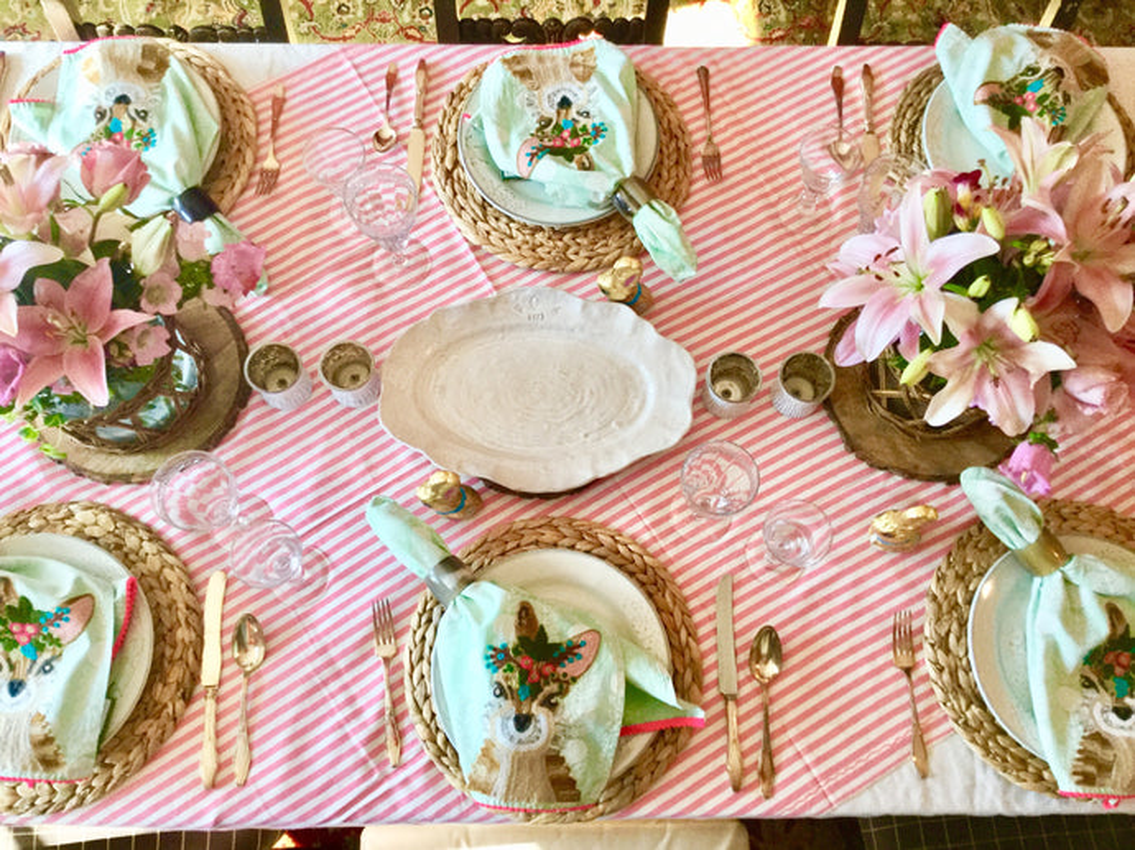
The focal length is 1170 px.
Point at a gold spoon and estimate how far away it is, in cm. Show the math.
Pixel: (247, 663)
Endpoints: (240, 785), (249, 614)
Size in the image = √((249 - 240)² + (785 - 614)²) = 171 px
True size ≈ 19.4 cm
Depth = focal length · true size / size in the image = 1170 · 19.4 / 171 = 132.7 cm
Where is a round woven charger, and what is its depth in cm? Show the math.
Pixel: (630, 569)
Endpoints: (407, 651), (699, 651)
Size in the image = 699 - 407 = 292 px
True size ≈ 33.3 cm
Depth = focal length · true size / size in the image = 1170 · 33.3 / 292 = 133.4 cm
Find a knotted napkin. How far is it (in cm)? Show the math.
Pixel: (528, 681)
Endpoints: (367, 507), (611, 770)
Size in the image = √((611 - 367)² + (770 - 507)²) = 359 px
True size ≈ 38.2 cm
Depth = focal length · true size / size in the image = 1170 · 38.2 / 359 = 124.5 cm
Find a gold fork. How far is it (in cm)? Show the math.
Pixel: (387, 655)
Endpoints: (380, 600), (395, 766)
Size in the image = √((395 - 380)² + (766 - 600)²) = 167 px
True size ≈ 19.0 cm
Depth = focal length · true size / size in the image = 1170 · 19.0 / 167 = 133.1 cm
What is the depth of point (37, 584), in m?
1.283
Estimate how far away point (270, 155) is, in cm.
155.9
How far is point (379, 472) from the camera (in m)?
1.420
